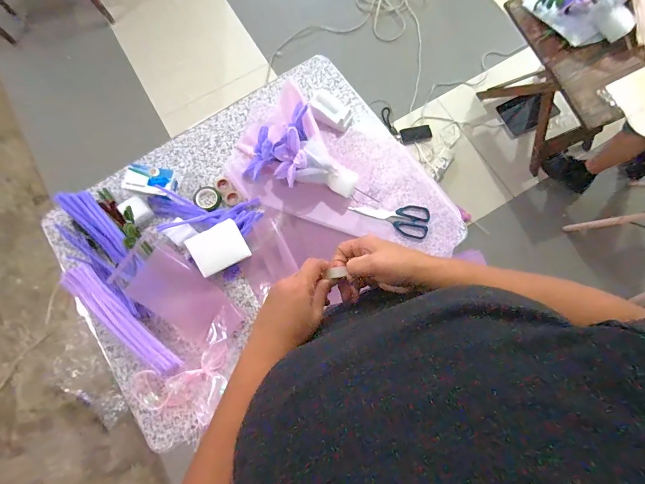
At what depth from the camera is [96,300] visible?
671 millimetres

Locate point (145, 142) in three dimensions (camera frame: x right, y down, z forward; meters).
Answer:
(-0.828, -0.463, 1.541)

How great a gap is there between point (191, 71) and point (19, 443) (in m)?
1.792

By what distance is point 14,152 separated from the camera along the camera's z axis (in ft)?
5.057

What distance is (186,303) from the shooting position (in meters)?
0.696

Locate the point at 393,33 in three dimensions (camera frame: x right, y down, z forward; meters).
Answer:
(0.365, -1.068, 1.685)

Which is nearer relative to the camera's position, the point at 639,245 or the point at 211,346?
the point at 211,346

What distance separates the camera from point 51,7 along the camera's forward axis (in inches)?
67.86

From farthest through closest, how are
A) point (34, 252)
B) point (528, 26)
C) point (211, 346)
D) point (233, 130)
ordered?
point (34, 252) > point (528, 26) > point (233, 130) > point (211, 346)

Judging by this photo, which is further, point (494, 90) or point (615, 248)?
point (494, 90)

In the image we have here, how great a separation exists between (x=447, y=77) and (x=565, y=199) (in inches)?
31.09

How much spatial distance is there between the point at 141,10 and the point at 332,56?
107.3 centimetres

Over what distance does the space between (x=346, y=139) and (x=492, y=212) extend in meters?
0.971

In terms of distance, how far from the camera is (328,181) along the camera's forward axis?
0.723m

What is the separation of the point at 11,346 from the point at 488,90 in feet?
7.857

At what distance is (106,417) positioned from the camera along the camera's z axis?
131.5 cm

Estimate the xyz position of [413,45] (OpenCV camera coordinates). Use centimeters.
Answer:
(46.3, -99.7, 167.2)

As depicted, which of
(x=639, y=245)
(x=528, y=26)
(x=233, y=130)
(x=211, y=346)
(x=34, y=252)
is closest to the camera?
(x=211, y=346)

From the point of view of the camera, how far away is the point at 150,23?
1.746 m

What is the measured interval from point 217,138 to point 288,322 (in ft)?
1.954

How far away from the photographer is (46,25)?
1.714 metres

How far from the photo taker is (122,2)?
1792 mm
